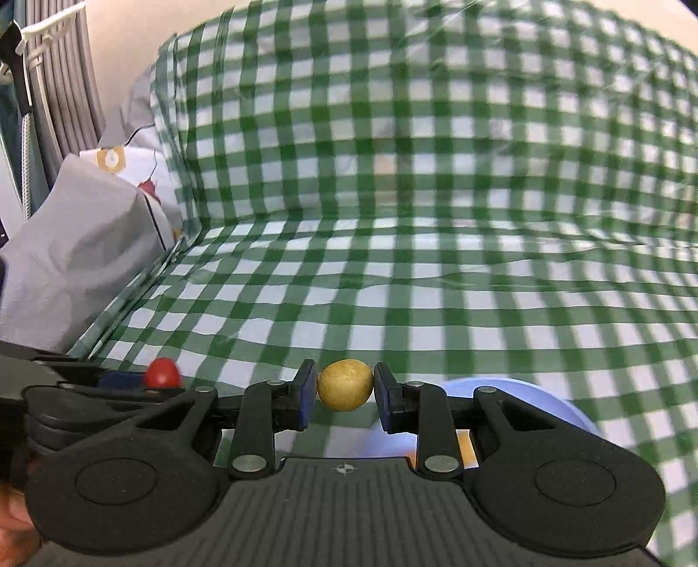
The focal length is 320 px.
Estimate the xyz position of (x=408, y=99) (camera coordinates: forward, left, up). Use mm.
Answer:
(429, -93, 293)

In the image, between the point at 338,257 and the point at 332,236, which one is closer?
the point at 338,257

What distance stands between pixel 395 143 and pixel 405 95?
0.081 m

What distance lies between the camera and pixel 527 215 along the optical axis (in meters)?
0.481

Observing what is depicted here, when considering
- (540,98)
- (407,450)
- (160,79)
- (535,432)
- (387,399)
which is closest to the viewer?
(535,432)

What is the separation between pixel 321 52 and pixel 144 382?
0.513m

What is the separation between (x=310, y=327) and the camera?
35.7 centimetres

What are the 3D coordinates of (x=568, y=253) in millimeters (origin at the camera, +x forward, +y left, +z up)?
(391, -321, 56)

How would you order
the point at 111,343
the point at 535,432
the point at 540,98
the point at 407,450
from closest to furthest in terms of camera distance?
the point at 535,432, the point at 407,450, the point at 111,343, the point at 540,98

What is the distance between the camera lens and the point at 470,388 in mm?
248

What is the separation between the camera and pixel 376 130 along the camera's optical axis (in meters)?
0.462

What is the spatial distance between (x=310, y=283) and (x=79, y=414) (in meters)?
0.331

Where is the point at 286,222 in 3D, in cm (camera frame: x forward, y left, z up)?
(55.4, 10.5, 12.1)

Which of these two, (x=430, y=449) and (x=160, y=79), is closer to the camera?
(x=430, y=449)

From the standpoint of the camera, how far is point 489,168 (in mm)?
456

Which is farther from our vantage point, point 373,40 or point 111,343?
point 373,40

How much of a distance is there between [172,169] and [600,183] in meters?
0.754

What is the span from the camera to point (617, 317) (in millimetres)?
293

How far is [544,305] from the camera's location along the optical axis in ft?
1.090

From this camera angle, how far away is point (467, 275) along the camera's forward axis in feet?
1.284

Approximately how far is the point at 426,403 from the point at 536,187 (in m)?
0.512

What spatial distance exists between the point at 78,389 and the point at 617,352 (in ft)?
1.514

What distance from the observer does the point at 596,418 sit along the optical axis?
22.0 centimetres
